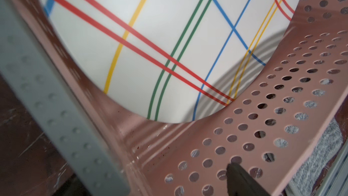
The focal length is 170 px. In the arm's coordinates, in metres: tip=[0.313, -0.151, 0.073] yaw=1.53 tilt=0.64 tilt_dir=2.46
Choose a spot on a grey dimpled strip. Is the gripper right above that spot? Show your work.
Grey dimpled strip: at (34, 85)
Where the gripper would land: (133, 138)
Gap right in the image ≈ -0.053 m
Gap up in the image ≈ 0.046 m
Image right, in the arm's axes = (cos(yaw), sin(yaw)) = (cos(1.53), sin(1.53)) = (0.041, 0.999)
Image up, in the arm's axes = (-sin(yaw), cos(yaw)) = (-0.999, 0.041)
Move = gap right * image right + gap up * image up = -0.053 * (0.041, 0.999) + 0.046 * (-0.999, 0.041) = (-0.048, -0.051) m
Target = tip + move = (0.313, -0.151) + (-0.048, -0.051) = (0.265, -0.202) m
Length of the move = sqrt((-0.048)^2 + (-0.051)^2) = 0.070 m
Lined up (within 0.02 m)? 0.070 >= 0.02, so no
